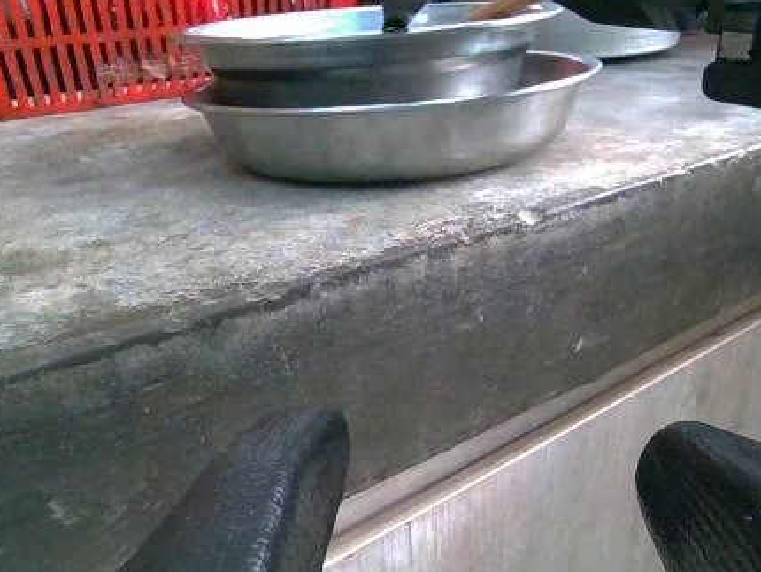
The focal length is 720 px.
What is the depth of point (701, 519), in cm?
8.4
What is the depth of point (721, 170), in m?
0.29
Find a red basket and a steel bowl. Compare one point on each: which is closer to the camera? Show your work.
Red basket: at (34, 34), depth ≈ 40.5 cm
Steel bowl: at (446, 137), depth ≈ 24.1 cm
Comparison: 24.1 < 40.5
Closer to the camera: steel bowl
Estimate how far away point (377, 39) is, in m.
0.23
